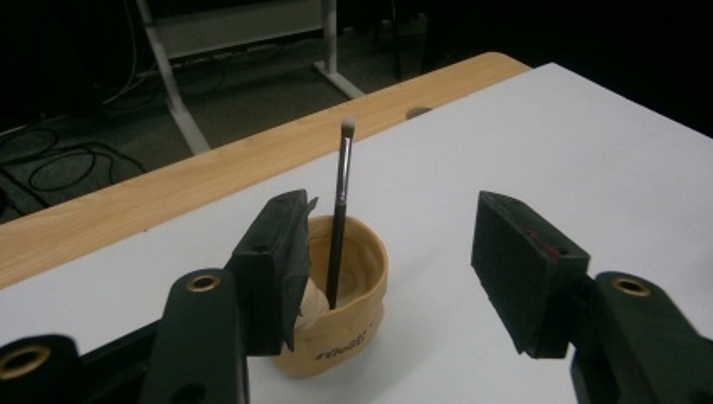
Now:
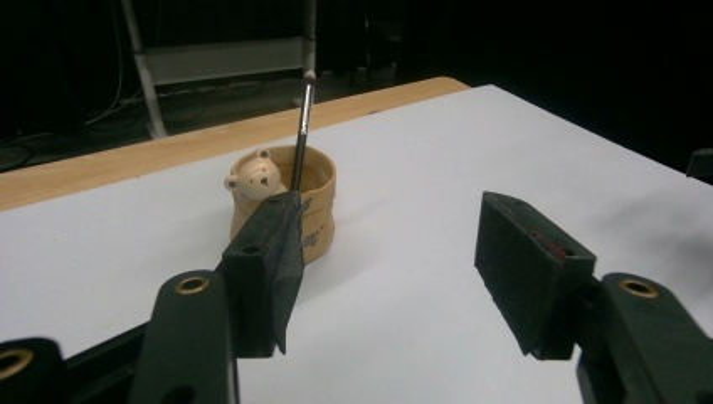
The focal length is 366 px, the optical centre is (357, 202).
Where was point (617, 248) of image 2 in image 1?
out of view
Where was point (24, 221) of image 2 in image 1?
[19, 305]
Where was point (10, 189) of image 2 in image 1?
[8, 247]
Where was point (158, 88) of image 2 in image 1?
[173, 60]
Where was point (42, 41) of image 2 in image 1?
[49, 20]
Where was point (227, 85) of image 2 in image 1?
[245, 50]
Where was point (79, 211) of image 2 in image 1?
[81, 286]
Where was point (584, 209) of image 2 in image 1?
[691, 249]
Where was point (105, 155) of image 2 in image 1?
[110, 193]
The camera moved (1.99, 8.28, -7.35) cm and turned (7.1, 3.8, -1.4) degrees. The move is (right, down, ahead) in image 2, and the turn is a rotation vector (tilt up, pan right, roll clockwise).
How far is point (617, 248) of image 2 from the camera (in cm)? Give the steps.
In image 1: out of view, so can't triangulate
Depth ≈ 36.8 cm
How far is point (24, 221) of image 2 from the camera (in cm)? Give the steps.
In image 1: (19, 305)
Lens distortion: small
Without the rotation = (19, 305) rotated by (-7.1, -3.8, 1.4) degrees = (-49, 356)
Parallax in y = 356 - 221 = 135 px
Pixels from centre = 356 - 202 = 154 px
Depth = (focal length * move down - pixels from centre * move ahead) / parallax = (366 * 8.28 - 154 * (-7.35)) / 135 = (3030.48 - (-1131.9)) / 135 = 4162.38 / 135 = 30.8 cm
